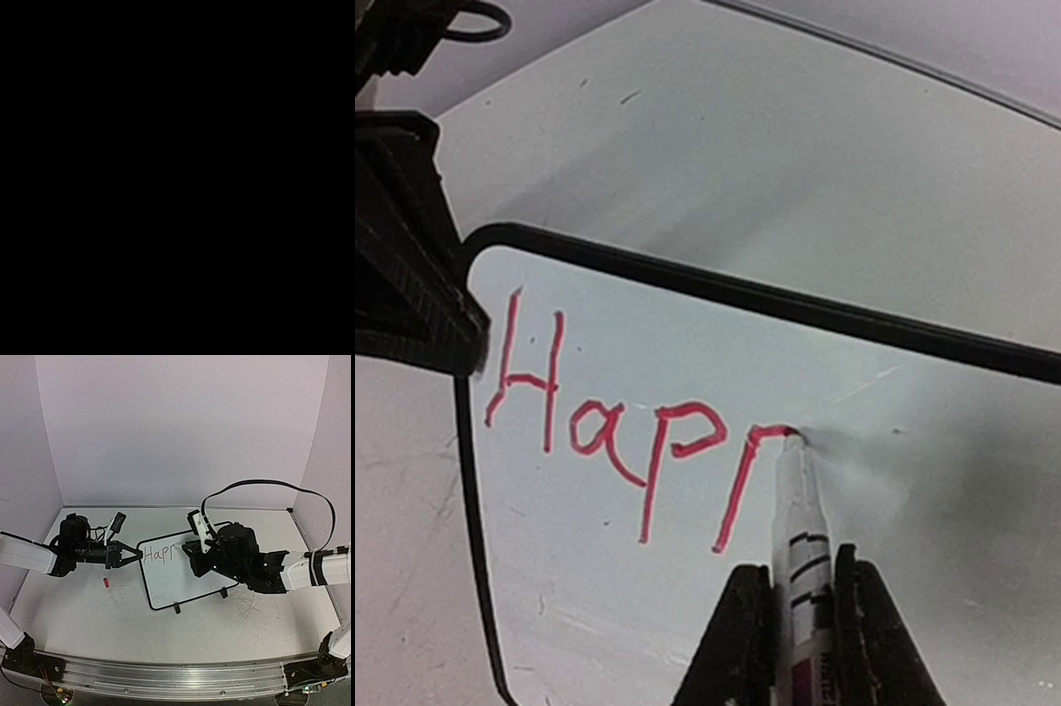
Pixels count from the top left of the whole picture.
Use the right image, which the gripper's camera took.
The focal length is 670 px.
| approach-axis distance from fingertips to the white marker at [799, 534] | 0.4 inches |
